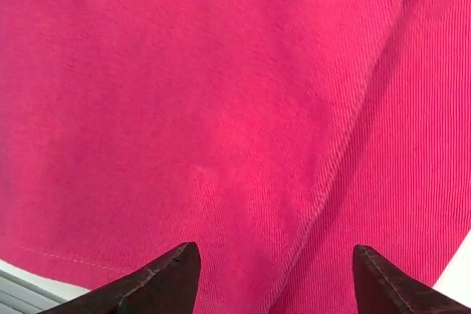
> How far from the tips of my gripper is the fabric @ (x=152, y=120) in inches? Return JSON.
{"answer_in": 4.3}
